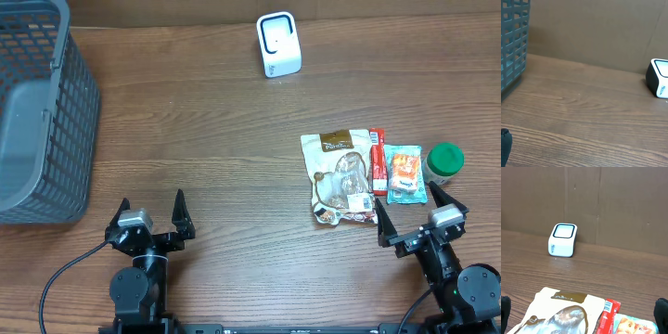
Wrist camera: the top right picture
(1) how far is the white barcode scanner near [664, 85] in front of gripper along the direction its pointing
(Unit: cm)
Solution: 34.0cm
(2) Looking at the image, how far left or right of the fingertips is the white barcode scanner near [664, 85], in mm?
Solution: Right by 233mm
